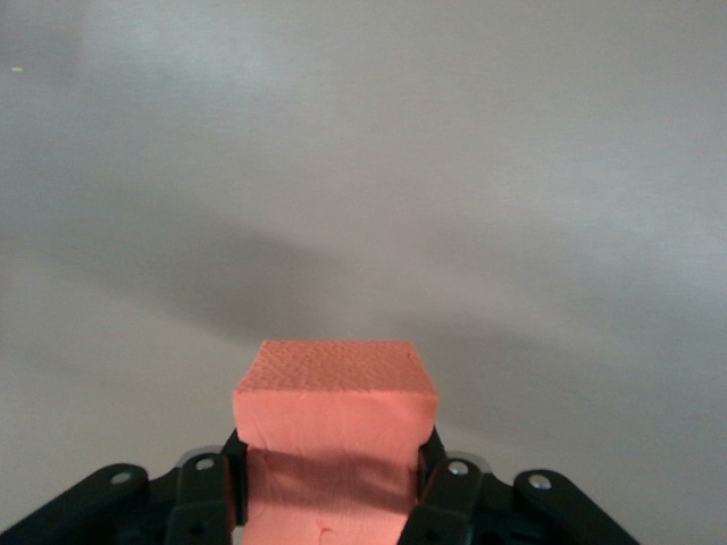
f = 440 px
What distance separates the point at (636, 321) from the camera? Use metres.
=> 0.276 m.
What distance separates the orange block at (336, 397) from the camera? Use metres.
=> 0.127 m.
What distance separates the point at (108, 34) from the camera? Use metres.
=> 0.263 m.
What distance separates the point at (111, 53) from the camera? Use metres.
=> 0.266 m.
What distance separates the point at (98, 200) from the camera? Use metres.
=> 0.290 m.
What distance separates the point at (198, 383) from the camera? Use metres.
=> 0.317 m.
